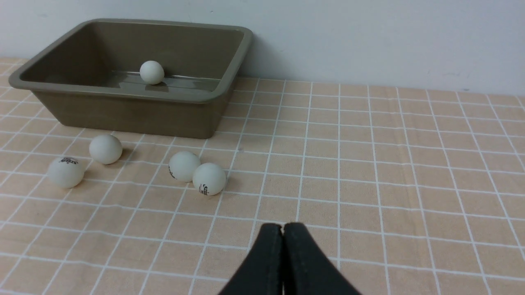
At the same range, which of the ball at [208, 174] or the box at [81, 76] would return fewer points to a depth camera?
the ball
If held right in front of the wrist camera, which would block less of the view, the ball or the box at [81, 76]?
the ball
